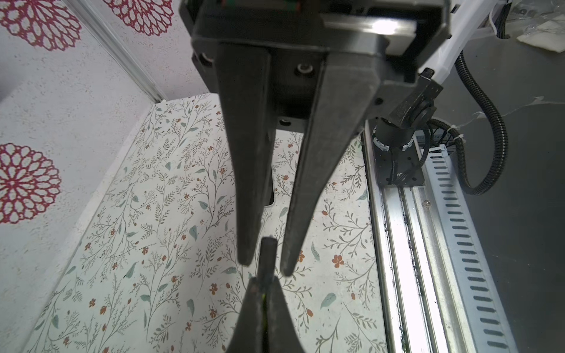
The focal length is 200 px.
1. Between pixel x=262, y=58 and pixel x=75, y=280, which is nearer the lens?
pixel x=262, y=58
2. closer one? pixel x=470, y=329 / pixel x=434, y=48
pixel x=434, y=48
3. How far are pixel x=75, y=280 and pixel x=470, y=329 from each other, in m? Leave out the unit.
0.74
4. Which sits further from the lens, pixel x=378, y=257 or pixel x=100, y=268?
pixel x=100, y=268
